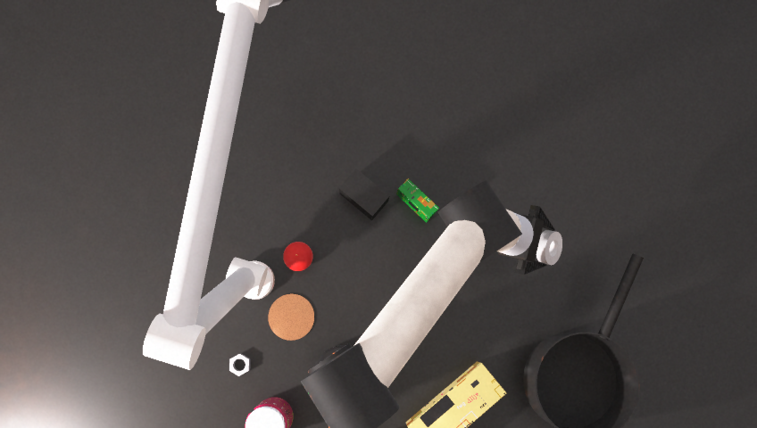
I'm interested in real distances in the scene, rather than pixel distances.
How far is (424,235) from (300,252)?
26.4 centimetres

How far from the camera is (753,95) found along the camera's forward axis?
1592 millimetres

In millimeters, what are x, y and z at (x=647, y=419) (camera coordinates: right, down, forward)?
(549, 419, 1486)

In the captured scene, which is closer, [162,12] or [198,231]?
[198,231]

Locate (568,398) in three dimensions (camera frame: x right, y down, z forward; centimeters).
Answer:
(38.6, 37.5, 148.4)

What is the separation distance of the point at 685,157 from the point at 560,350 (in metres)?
0.500

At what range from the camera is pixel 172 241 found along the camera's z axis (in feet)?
4.965

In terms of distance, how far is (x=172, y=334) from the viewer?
3.117 ft

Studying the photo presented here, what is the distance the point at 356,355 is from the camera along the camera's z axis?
38.89 inches

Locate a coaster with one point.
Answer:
(291, 316)

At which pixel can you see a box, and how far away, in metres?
(417, 200), 1.470 metres

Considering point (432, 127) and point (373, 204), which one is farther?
point (432, 127)

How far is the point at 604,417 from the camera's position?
146.4cm

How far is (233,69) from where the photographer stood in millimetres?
1042

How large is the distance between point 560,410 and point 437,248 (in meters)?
0.568

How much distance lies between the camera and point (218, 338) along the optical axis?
4.878 ft

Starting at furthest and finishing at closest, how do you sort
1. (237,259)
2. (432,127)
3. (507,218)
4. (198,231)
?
1. (432,127)
2. (237,259)
3. (507,218)
4. (198,231)

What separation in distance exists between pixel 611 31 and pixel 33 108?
4.134 feet

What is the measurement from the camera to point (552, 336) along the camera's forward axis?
1.490m
